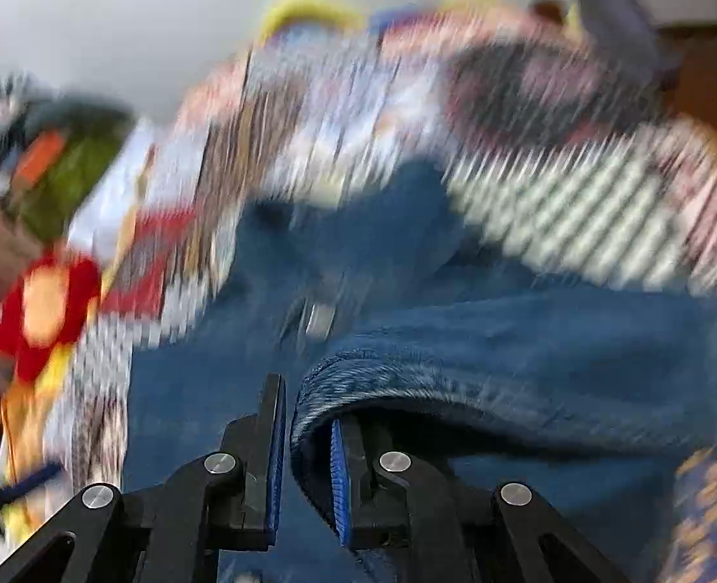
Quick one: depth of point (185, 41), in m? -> 1.190 metres
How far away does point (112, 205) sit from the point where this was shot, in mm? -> 801 millimetres
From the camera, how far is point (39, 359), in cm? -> 52.4 centimetres
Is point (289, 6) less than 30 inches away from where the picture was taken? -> no
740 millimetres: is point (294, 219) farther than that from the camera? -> no
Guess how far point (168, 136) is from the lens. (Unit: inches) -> 24.6 inches
